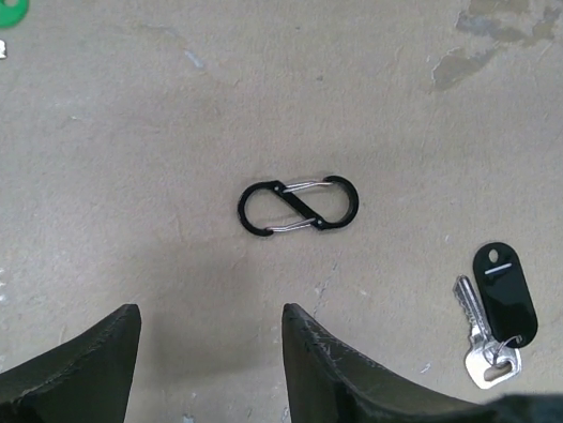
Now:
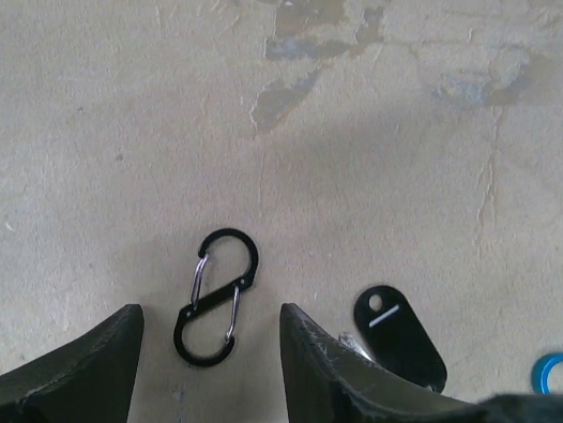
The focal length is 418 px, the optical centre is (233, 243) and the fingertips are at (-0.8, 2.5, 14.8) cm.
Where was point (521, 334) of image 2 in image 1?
out of view
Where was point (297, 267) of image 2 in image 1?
[438, 209]
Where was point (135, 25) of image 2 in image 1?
out of view
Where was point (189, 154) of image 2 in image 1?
[376, 92]
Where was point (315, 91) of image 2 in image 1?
[487, 67]
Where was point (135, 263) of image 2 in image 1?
[311, 171]
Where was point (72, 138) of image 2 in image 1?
[285, 51]
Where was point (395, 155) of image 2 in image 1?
[538, 138]
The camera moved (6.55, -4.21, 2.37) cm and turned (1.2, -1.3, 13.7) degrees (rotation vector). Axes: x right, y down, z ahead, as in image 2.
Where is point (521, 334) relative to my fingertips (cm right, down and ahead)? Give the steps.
Match in image 1: out of view, so can't triangulate
Estimated depth ≈ 16.9 cm
Right of the camera ≈ 11.8 cm
Down from the camera ≈ 3.7 cm
Offset = (right, down, depth) - fingertips = (11.8, 3.7, 16.9) - (-0.8, 2.5, 14.8) = (12.6, 1.2, 2.1) cm
Would the fingertips close on that exact spot? no
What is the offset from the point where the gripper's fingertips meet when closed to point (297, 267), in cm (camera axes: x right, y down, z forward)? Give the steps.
Match in image 1: (438, 209)
Lens distortion: small
Without the rotation = (438, 209) rotated by (-1.2, 1.3, -13.7) degrees = (436, 168)
Shift in x = 436 - 297 = 139 px
Pixels from centre = 436 - 233 = 203 px
Depth = (focal length * move right - pixels from centre * move ahead) / shift = (418 * 6.55 - 203 * 2.37) / 139 = (2737.9 - 481.11) / 139 = 2256.79 / 139 = 16.2 cm
Right of the camera = (x - centre x) * depth / focal length = (297 - 233) * 16.2 / 418 = 2.5 cm
Down from the camera = (y - centre y) * depth / focal length = (267 - 243) * 16.2 / 418 = 0.9 cm
Offset = (right, down, depth) - fingertips = (2.5, 0.9, 16.2) - (-0.8, 2.5, 14.8) = (3.3, -1.6, 1.4) cm
Would the fingertips close on that exact spot? no
